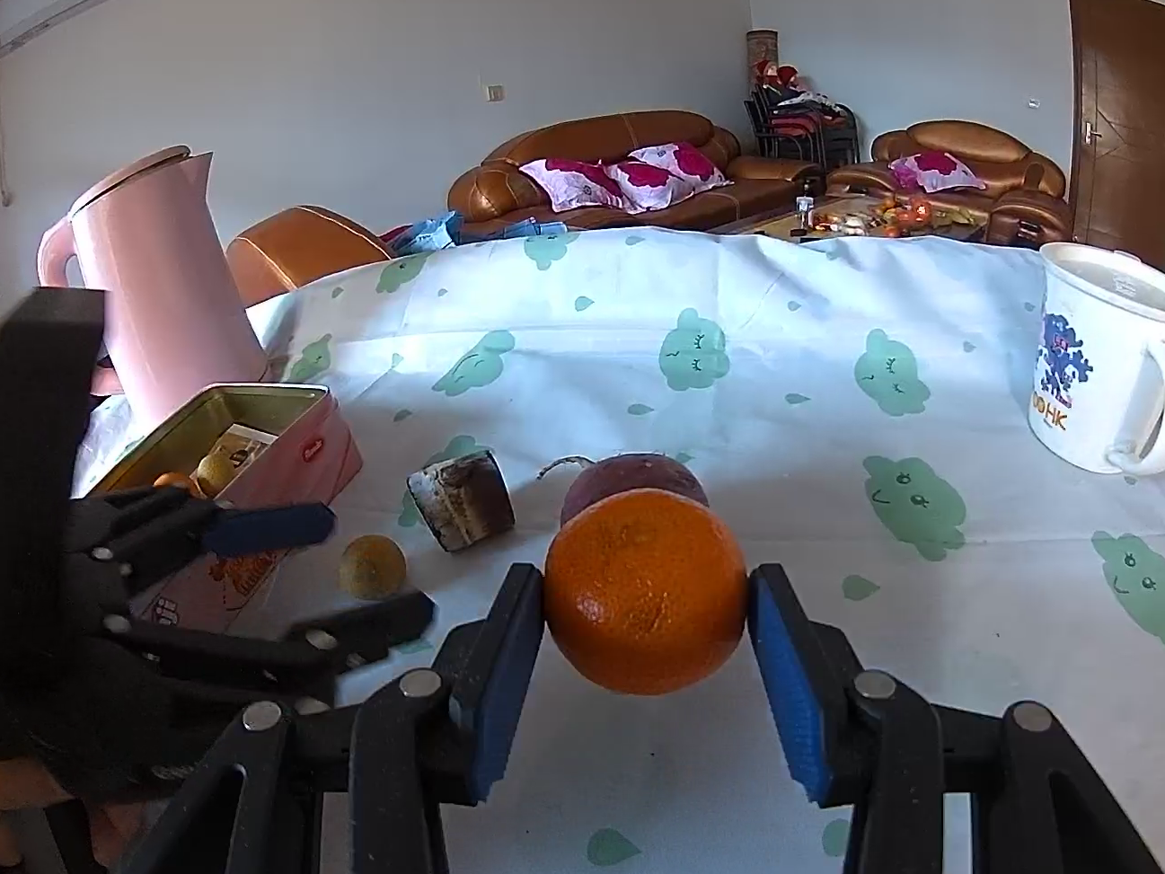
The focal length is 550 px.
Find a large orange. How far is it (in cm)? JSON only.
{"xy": [643, 572], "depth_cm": 10.5}
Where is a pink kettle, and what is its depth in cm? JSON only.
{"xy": [179, 304], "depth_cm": 29.9}
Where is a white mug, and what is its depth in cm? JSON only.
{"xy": [1102, 301], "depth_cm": 17.5}
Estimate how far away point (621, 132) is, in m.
2.831
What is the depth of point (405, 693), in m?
0.070
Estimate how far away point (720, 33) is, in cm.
339.2
